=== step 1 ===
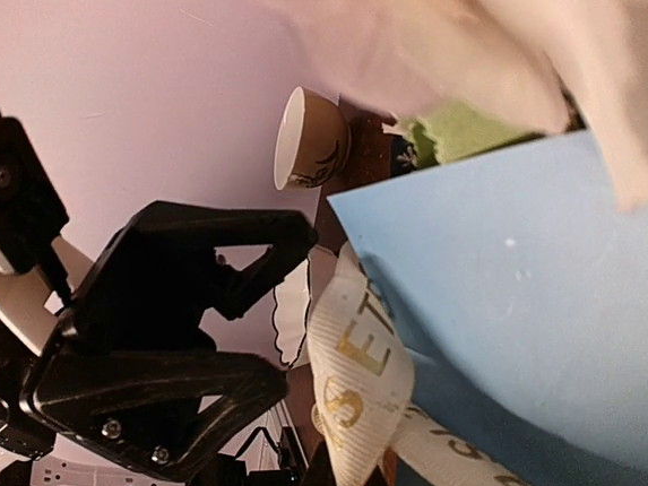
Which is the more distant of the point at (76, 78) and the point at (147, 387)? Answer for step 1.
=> point at (76, 78)
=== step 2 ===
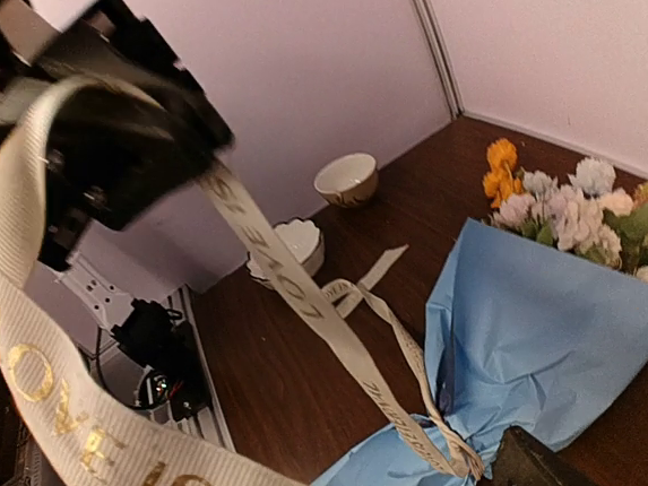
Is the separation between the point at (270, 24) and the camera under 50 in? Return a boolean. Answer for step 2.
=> true
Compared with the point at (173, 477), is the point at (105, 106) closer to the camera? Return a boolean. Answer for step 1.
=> false
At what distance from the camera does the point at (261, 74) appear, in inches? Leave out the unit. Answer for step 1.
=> 19.1
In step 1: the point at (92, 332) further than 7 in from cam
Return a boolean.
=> false
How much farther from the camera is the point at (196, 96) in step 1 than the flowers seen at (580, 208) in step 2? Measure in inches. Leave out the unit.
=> 7.2
